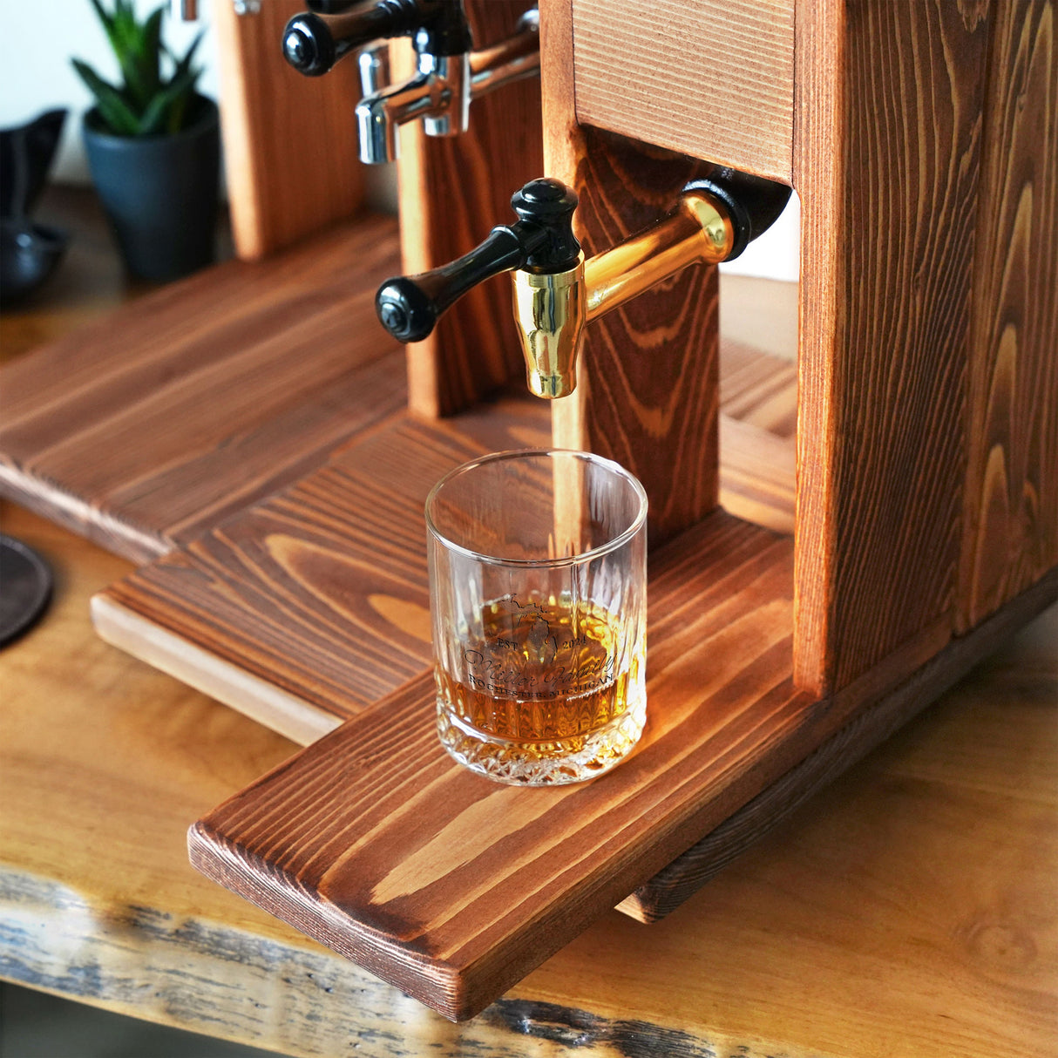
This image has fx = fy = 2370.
The real width of the black ceramic planter at (159, 192) is roughly 9.4 centimetres.
Measured from the camera, the farther of the wooden drip tray shelf at (529, 851) and the black ceramic planter at (159, 192) is the black ceramic planter.
A gripper closing on the wooden drip tray shelf at (529, 851) needs an opening of about 11.3 centimetres.
Edge to edge, the gold tap spout at (609, 286) spans 2.3 centimetres.
